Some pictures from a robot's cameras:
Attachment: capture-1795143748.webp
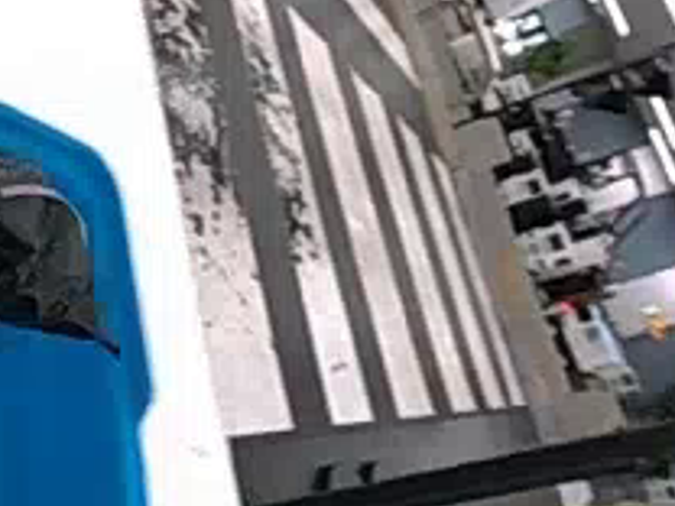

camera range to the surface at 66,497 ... 0.28 metres.
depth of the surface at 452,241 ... 5.70 metres.
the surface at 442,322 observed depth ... 4.52 metres.
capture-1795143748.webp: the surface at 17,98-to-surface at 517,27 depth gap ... 7.35 metres.
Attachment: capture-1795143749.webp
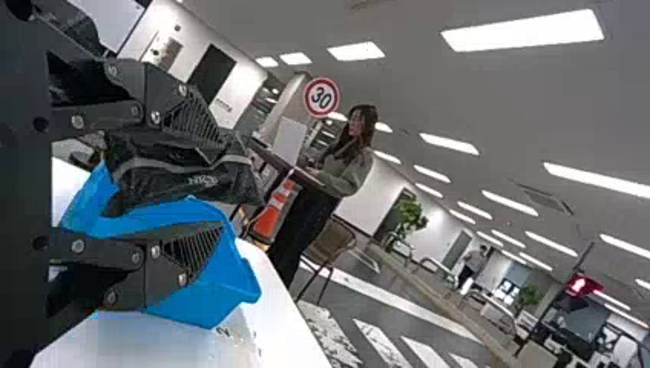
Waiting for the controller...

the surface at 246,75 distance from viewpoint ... 6.97 metres.
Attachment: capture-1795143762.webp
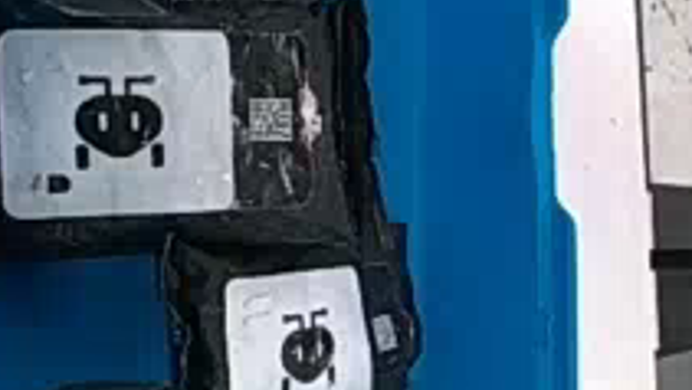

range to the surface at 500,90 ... 0.31 metres.
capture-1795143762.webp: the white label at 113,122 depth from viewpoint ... 0.20 metres.
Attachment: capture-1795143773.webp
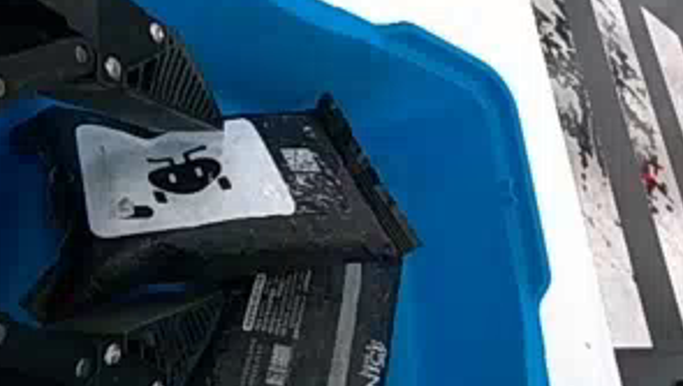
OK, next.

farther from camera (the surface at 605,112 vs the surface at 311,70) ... The surface at 605,112.
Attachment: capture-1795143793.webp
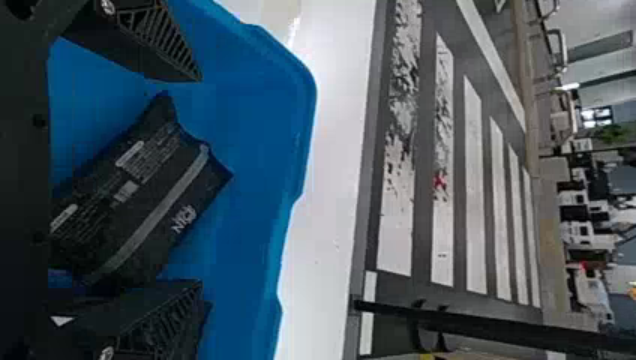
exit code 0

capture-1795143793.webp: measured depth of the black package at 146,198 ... 0.22 metres.
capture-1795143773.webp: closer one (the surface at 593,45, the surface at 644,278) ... The surface at 644,278.
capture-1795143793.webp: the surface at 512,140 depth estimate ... 4.91 metres.
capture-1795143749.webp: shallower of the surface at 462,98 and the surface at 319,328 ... The surface at 319,328.
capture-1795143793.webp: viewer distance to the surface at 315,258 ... 0.38 metres.
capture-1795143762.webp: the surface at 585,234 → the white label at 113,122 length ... 0.31 metres.
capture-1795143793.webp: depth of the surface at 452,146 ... 2.95 metres.
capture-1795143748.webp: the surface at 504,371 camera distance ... 5.82 metres.
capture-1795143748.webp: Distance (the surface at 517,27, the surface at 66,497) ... 8.11 metres.
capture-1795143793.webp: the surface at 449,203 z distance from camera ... 2.71 metres.
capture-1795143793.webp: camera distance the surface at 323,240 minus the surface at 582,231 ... -6.15 metres.
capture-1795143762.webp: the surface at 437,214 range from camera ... 0.33 metres.
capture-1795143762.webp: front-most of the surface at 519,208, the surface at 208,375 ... The surface at 208,375.
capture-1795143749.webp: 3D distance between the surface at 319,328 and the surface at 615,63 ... 2.91 metres.
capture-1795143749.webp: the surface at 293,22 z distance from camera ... 4.64 metres.
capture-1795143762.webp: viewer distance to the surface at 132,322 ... 0.26 metres.
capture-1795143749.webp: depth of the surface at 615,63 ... 2.38 metres.
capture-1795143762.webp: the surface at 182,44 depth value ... 0.21 metres.
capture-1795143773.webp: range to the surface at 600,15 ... 2.72 metres.
